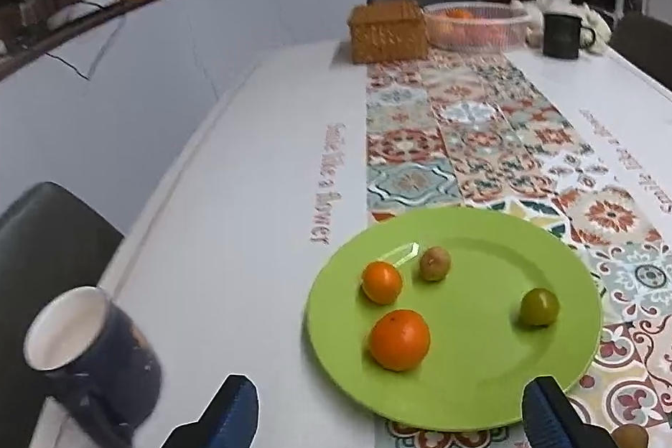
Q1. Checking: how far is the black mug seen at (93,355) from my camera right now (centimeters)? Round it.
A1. It's about 23 centimeters away.

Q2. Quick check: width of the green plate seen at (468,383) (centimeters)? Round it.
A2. 22 centimeters

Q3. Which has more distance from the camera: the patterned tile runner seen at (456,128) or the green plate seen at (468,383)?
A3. The patterned tile runner is the more distant one.

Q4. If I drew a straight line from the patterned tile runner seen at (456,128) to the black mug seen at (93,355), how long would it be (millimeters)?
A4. It comes to 510 millimeters.

